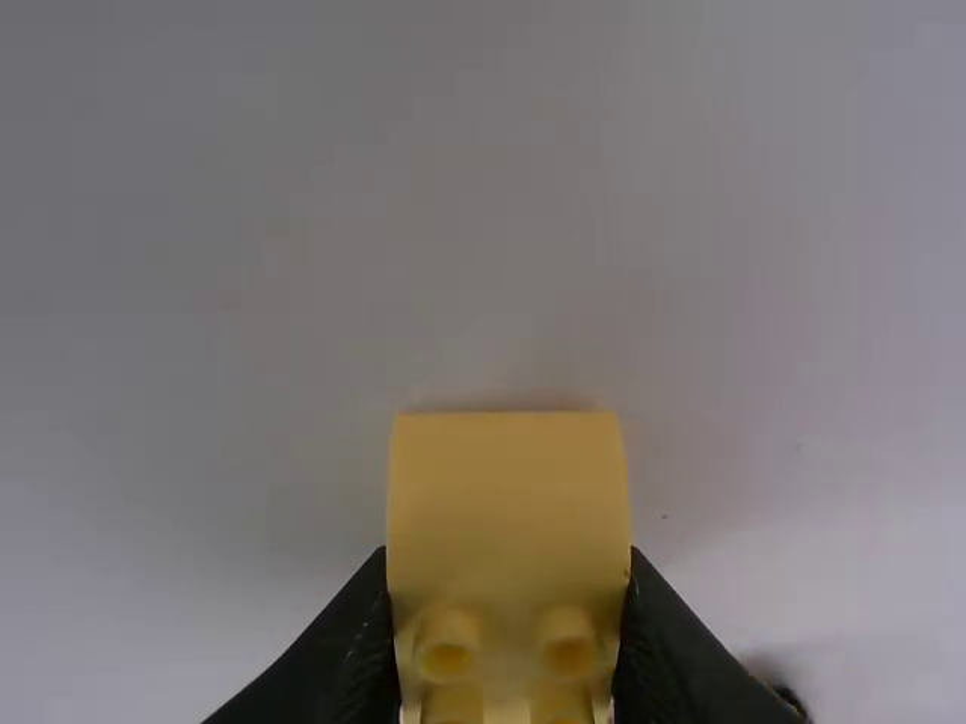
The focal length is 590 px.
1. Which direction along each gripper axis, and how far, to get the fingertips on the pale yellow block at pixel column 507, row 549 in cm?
right: 0.1 cm, up: 1.8 cm, back: 1.2 cm
